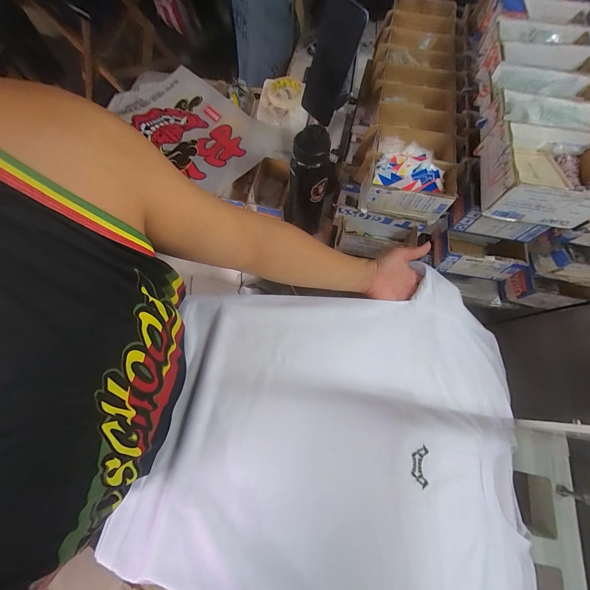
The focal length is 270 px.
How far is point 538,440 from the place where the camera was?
21.54 inches

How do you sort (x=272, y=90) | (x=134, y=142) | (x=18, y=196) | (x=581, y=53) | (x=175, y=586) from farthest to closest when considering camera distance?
1. (x=272, y=90)
2. (x=581, y=53)
3. (x=175, y=586)
4. (x=134, y=142)
5. (x=18, y=196)

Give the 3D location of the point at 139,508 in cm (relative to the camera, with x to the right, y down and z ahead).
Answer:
(-22.7, 31.2, 39.8)

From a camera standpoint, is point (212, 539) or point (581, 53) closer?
point (212, 539)

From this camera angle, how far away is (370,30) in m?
1.05

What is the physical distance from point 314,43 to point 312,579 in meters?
1.50

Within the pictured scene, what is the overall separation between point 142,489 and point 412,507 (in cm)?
40.0

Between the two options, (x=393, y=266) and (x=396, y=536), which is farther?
(x=393, y=266)

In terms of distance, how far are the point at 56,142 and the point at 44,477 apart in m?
0.22

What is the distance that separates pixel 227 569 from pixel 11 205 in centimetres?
47.7

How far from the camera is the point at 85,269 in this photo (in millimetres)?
185

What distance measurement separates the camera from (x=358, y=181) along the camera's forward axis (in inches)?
22.54

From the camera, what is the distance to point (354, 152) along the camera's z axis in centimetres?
64.7

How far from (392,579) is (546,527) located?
377mm

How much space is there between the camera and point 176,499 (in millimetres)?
401

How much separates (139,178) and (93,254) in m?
0.07

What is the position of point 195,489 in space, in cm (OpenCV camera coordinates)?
(-14.8, 29.0, 40.6)

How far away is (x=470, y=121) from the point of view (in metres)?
0.54

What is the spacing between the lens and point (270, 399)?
455 millimetres

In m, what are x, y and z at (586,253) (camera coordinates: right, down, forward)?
(0.631, -0.089, 0.589)

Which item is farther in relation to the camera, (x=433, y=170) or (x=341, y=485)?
(x=433, y=170)

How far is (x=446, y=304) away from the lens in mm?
486

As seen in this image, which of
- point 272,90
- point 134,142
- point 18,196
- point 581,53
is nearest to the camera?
point 18,196
